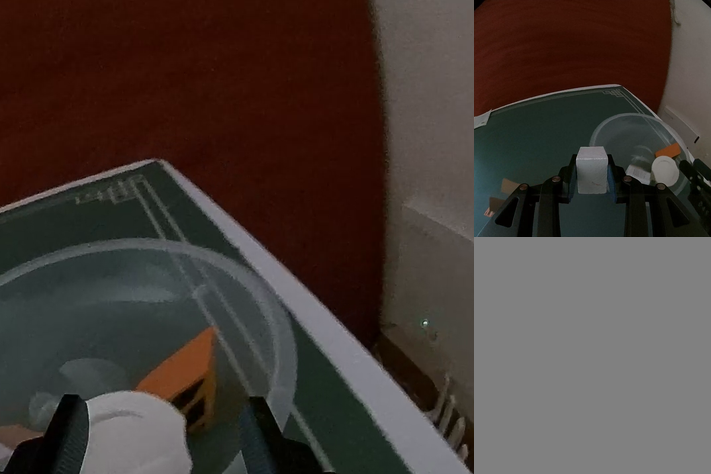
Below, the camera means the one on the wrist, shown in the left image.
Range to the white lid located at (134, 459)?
13.2 cm
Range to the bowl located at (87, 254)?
25.5 cm
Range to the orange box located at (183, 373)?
16.2 cm
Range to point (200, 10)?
52.8 cm
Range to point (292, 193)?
70.0 cm
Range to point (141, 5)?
49.2 cm
